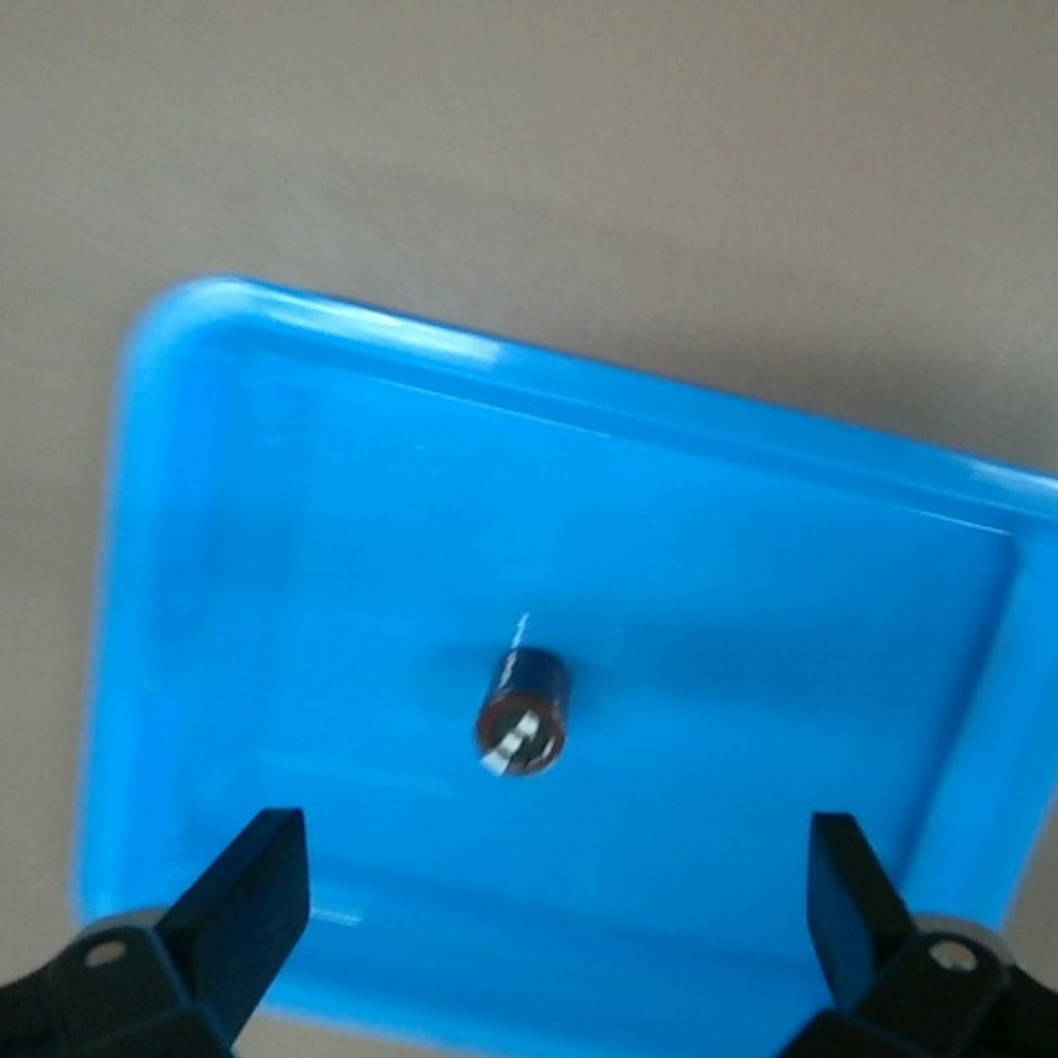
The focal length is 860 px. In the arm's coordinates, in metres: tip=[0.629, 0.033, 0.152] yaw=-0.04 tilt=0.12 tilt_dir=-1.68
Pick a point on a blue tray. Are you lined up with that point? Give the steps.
Blue tray: pixel (803, 616)
Going straight down, the gripper lands at: (586, 624)
Offset right in the image ≈ 0.080 m
Offset up in the image ≈ 0.002 m
Image right, in the arm's axes = (cos(yaw), sin(yaw)) = (cos(-0.04), sin(-0.04)) = (0.999, -0.040)
Image up, in the arm's axes = (-sin(yaw), cos(yaw)) = (0.040, 0.999)
Move = offset right × image right + offset up × image up = 0.080 × (0.999, -0.040) + 0.002 × (0.040, 0.999) = (0.080, -0.001) m
Goal = tip + move = (0.629, 0.033) + (0.080, -0.001) = (0.709, 0.032) m
Length of the move = √(0.080² + (-0.001)²) = 0.080 m
Lined up (within 0.02 m)? 0.080 ≥ 0.02, so no
